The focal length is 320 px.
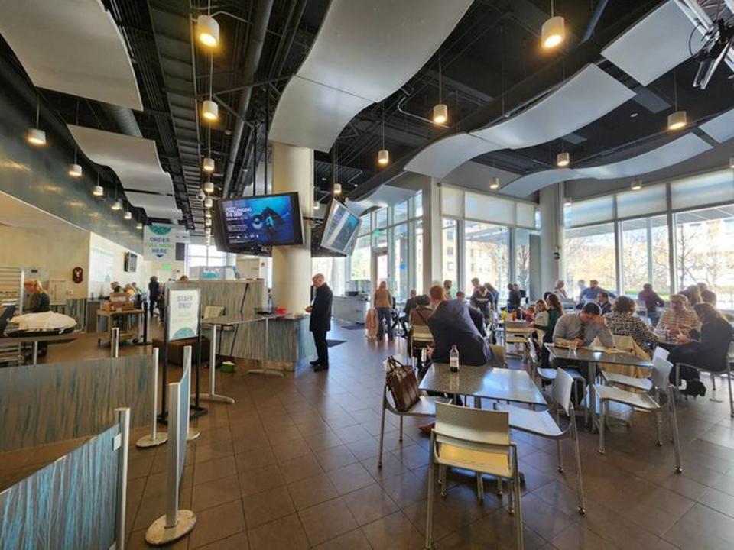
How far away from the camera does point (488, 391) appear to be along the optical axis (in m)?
2.23

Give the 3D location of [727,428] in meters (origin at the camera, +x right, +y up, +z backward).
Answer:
(3.78, -1.62, -3.31)

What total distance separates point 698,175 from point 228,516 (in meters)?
11.3

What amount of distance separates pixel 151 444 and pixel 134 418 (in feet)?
1.31

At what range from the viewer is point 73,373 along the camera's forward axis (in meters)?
2.71

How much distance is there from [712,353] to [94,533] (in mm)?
5820

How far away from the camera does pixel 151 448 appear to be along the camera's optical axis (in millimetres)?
2902

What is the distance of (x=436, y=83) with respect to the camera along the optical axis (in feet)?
19.9

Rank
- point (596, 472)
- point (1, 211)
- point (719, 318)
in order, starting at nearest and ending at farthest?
point (596, 472) → point (719, 318) → point (1, 211)

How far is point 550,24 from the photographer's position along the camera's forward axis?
3.08 m

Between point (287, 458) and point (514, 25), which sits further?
point (514, 25)

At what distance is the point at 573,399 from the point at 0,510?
456 centimetres

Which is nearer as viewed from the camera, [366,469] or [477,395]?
[477,395]

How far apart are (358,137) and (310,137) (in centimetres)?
318

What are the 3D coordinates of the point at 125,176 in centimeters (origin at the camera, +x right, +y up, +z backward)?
(-584, 239, -760)

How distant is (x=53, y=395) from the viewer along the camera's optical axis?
8.64 feet

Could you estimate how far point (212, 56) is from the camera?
486 cm

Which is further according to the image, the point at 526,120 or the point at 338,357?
the point at 338,357

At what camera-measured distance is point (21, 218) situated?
7469 mm

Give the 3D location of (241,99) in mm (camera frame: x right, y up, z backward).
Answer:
(-2072, 2890, -5191)

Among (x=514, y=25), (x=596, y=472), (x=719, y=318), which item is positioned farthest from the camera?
(x=514, y=25)

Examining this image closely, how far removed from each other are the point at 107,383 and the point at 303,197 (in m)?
4.09

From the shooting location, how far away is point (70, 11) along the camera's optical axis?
9.84ft
